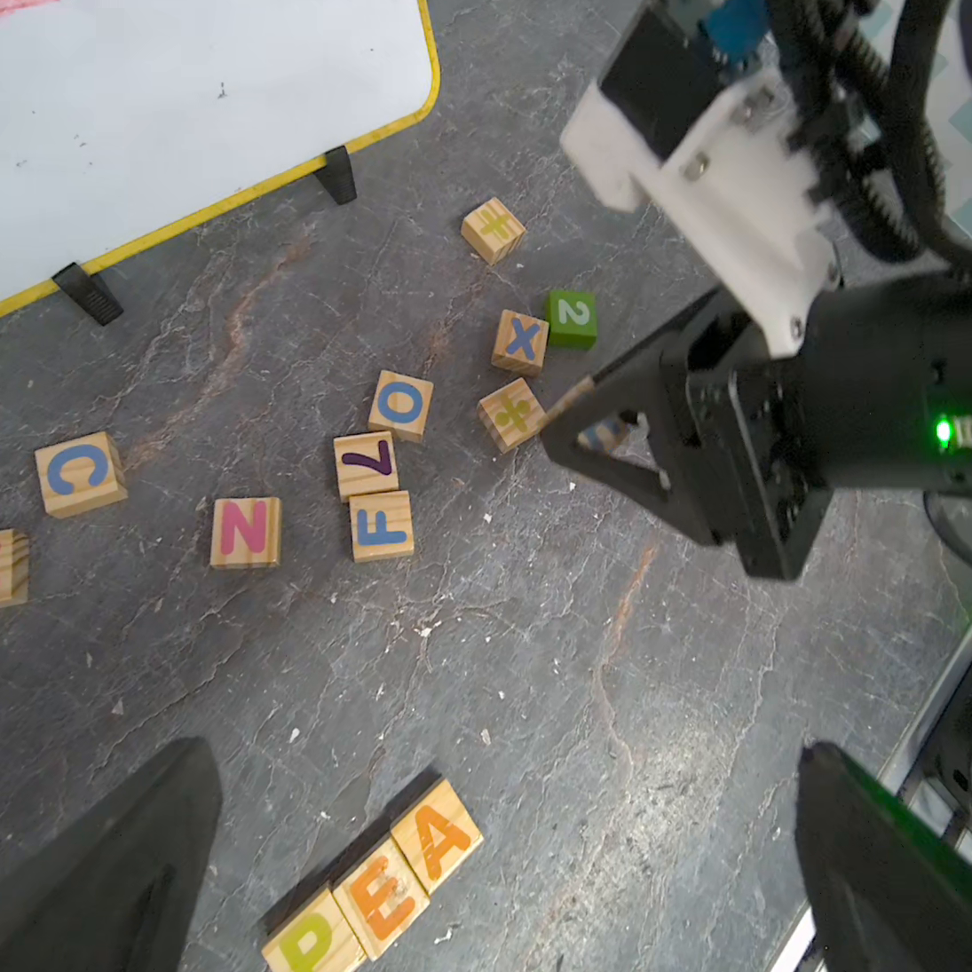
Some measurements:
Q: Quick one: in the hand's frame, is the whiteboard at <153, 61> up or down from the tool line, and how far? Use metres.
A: For the arm to point straight at the whiteboard at <153, 61>, its up/down shift in the gripper frame is 0.110 metres up.
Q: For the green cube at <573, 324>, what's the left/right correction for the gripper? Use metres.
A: 0.045 metres to the right or so.
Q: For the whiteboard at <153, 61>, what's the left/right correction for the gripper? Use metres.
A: 0.168 metres to the left or so.
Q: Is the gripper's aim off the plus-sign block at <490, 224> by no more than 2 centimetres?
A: No.
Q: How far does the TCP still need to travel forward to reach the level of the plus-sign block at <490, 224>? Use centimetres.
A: It's 33.4 centimetres.
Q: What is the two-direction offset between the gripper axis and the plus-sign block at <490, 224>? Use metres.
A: You'd move 0.006 metres to the left and 0.031 metres up.
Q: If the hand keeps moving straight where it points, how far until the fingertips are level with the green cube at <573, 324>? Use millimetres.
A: Close to 294 millimetres.
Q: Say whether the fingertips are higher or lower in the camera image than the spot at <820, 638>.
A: The fingertips are lower in the camera image.
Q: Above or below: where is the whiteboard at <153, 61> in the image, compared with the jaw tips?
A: In the image, the whiteboard at <153, 61> is above the jaw tips.
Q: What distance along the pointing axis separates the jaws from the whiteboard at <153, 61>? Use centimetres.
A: I'd say 27.1 centimetres.
